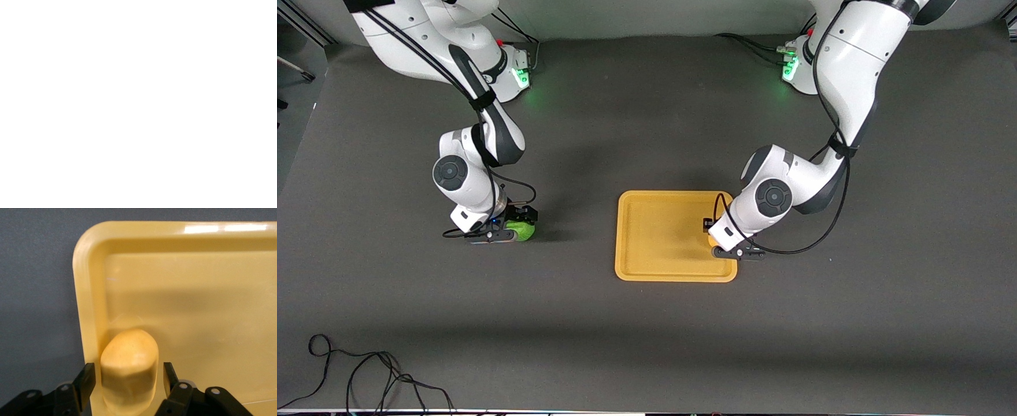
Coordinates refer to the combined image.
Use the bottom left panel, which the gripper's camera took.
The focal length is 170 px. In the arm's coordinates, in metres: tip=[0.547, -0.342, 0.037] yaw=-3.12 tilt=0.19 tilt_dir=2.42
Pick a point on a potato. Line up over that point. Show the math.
Potato: at (129, 375)
Spot straight below the gripper: (129, 377)
Gap right in the image ≈ -0.001 m
Gap up in the image ≈ 0.012 m
Image right, in the arm's axes = (cos(yaw), sin(yaw)) = (cos(-3.12), sin(-3.12)) = (-1.000, -0.022)
Image up, in the arm's axes = (-sin(yaw), cos(yaw)) = (0.022, -1.000)
Move = gap right × image right + gap up × image up = -0.001 × (-1.000, -0.022) + 0.012 × (0.022, -1.000) = (0.001, -0.012) m
New position = tip + move = (0.547, -0.342) + (0.001, -0.012) = (0.548, -0.354) m
Distance to move = √(0.001² + (-0.012)²) = 0.012 m
Lined up already (within 0.02 m)? 0.012 < 0.02, so yes
